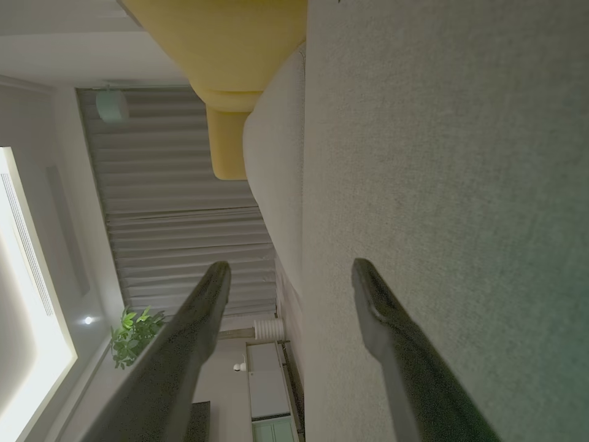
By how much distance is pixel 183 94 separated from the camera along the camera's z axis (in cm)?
344.5

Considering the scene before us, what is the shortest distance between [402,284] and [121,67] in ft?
9.445

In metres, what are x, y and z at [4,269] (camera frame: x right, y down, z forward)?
(-2.383, 0.389, 2.327)

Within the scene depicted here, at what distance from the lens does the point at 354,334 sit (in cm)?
22.3

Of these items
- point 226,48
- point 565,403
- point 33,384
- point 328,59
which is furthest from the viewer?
point 33,384

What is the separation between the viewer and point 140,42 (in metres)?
1.752

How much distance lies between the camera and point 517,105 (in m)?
0.099

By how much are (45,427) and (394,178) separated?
12.308ft

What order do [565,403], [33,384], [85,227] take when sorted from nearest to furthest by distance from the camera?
[565,403] → [33,384] → [85,227]

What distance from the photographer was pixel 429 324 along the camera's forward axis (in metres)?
0.143

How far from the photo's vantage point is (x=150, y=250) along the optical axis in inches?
150.80

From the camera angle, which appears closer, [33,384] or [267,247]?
[33,384]

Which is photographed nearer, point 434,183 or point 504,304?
point 504,304

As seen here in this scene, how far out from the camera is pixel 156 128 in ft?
11.405

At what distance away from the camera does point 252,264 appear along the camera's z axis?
4.132 m

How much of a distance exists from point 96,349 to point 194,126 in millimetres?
3016

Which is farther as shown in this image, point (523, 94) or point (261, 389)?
point (261, 389)

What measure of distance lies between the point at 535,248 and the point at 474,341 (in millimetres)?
46

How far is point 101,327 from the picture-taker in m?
3.765

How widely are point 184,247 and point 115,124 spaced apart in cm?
160.7

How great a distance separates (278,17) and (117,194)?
3.681m

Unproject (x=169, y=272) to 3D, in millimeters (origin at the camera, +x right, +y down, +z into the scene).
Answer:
(-1680, 695, 3956)

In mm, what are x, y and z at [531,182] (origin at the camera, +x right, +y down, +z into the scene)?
(74, -12, 96)
